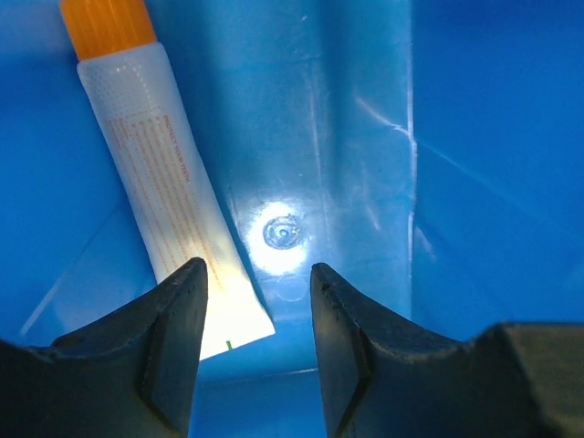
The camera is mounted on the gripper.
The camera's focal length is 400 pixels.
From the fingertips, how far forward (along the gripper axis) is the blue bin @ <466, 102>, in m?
about 0.032m
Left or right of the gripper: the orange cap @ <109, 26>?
left
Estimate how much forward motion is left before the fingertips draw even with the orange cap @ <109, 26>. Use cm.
about 4.9cm
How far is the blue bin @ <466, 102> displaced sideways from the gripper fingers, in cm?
7.0cm right
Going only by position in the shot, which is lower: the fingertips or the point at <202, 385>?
the point at <202, 385>
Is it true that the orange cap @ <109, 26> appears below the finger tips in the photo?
no
